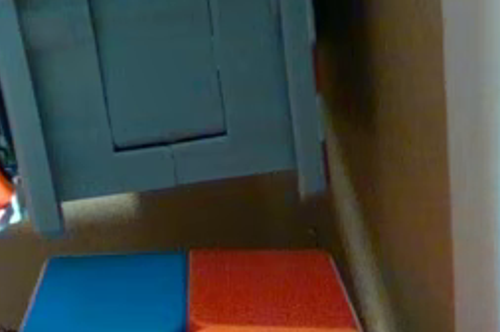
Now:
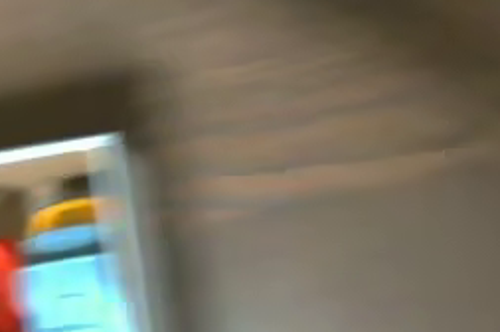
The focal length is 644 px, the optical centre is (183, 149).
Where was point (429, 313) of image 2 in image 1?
out of view
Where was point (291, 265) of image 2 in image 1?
out of view
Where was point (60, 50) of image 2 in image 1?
out of view
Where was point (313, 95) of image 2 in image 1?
out of view
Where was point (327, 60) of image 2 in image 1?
out of view
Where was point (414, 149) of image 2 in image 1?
out of view
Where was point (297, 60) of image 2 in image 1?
out of view
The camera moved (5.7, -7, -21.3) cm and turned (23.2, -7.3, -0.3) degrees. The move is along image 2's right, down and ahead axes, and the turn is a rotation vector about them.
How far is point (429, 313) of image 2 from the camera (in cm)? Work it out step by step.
Match in image 1: out of view, so can't triangulate
Depth ~ 34.9 cm
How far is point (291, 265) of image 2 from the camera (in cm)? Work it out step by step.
Match in image 1: out of view, so can't triangulate
Depth ~ 36.3 cm
